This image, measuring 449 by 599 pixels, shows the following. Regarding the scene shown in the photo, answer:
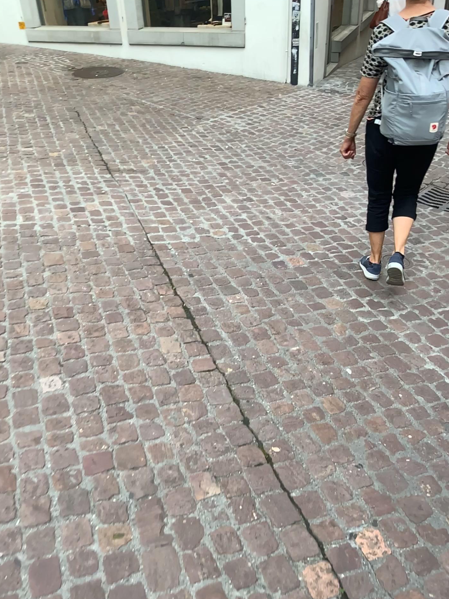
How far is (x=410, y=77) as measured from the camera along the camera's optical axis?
2165mm

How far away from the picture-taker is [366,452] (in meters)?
1.86

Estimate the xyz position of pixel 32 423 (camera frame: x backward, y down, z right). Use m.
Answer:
(-1.83, 0.45, -0.69)

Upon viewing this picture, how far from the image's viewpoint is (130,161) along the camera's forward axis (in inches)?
168

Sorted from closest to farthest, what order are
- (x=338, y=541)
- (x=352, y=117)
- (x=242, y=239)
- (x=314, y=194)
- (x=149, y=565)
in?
(x=149, y=565) → (x=338, y=541) → (x=352, y=117) → (x=242, y=239) → (x=314, y=194)

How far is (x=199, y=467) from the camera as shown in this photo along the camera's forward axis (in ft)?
5.74

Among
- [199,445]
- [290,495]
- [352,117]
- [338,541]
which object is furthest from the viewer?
[352,117]

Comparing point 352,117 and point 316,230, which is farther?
point 316,230

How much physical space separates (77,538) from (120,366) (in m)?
0.77

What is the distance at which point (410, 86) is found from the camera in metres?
2.17

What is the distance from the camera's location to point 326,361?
2289 millimetres

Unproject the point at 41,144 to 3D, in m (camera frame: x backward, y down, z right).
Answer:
(-4.46, -1.36, -1.60)

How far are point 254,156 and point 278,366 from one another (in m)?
2.83

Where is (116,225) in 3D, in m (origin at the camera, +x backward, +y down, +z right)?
(-3.23, -0.47, -0.69)

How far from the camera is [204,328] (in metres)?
2.43

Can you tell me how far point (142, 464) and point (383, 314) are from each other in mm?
1508

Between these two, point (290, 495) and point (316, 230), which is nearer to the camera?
point (290, 495)

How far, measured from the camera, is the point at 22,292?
2526 mm

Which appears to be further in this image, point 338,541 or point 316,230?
point 316,230

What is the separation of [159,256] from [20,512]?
1696 millimetres

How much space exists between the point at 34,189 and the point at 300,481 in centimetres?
283

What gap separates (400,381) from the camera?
2205 mm

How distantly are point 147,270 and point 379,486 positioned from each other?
5.38 feet
